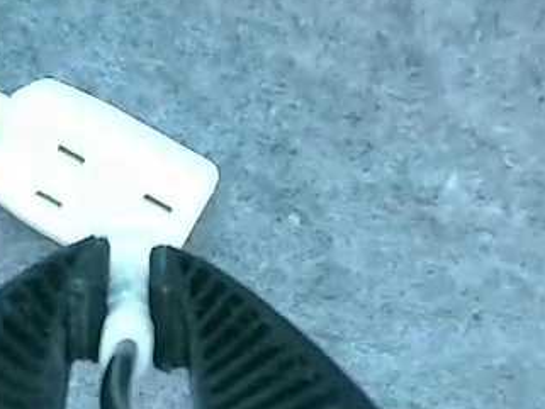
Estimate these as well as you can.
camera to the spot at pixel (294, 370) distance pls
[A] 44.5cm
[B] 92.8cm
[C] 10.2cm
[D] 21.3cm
[C]
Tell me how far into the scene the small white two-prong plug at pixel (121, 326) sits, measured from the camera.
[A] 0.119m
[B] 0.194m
[A]
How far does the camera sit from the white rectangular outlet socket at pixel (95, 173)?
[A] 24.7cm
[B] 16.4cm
[B]
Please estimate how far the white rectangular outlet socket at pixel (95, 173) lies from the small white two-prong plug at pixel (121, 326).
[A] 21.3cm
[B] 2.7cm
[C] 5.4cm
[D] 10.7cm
[C]
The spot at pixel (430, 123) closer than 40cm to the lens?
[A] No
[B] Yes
[B]
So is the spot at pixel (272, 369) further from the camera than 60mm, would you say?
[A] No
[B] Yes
[B]
